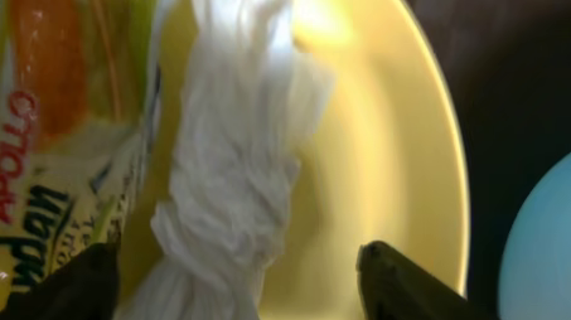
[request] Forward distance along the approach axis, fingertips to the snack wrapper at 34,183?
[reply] Estimated 0.013 meters.
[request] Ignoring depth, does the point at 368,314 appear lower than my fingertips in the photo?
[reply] Yes.
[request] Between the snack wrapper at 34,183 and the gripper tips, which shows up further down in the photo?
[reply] In the photo, the gripper tips appear further down.
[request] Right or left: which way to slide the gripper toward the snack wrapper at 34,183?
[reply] I'm going with left.
